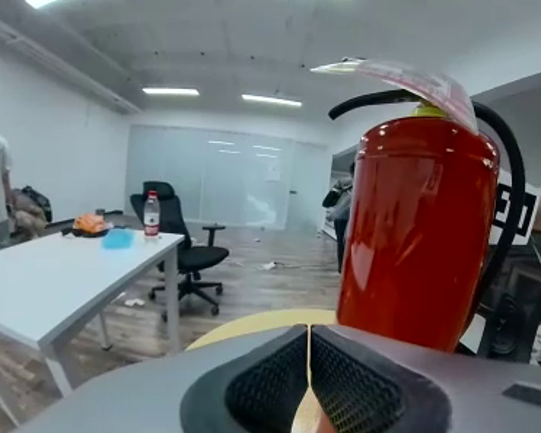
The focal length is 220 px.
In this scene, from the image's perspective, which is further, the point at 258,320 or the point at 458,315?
the point at 258,320

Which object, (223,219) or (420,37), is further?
(223,219)

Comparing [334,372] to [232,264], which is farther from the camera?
[232,264]

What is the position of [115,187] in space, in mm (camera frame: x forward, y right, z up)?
(5250, -4012, 743)

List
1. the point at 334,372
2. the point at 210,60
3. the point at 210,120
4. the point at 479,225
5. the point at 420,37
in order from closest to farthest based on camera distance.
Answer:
the point at 334,372
the point at 479,225
the point at 420,37
the point at 210,60
the point at 210,120

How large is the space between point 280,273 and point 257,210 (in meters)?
2.801

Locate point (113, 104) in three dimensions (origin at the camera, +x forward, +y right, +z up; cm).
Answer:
(456.6, -387.8, 266.3)

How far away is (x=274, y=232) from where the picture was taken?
203.76 inches

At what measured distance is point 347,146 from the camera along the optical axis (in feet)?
14.518

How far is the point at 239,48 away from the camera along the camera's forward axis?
376.1 centimetres

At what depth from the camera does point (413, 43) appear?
210.9cm

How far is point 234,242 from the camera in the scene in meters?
4.004

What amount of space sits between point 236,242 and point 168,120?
3.777 meters

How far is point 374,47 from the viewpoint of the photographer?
9.503 feet

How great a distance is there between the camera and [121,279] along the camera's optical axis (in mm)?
611

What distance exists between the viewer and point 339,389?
3.21 inches

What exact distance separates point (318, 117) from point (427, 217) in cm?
568.6

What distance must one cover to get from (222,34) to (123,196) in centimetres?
465.2

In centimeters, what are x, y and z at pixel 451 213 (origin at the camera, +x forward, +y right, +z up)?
(12.7, 13.0, 0.2)

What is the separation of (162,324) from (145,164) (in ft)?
16.414

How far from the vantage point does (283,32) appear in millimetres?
3125

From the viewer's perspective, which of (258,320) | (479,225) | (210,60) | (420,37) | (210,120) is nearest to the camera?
(479,225)

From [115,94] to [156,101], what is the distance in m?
1.263
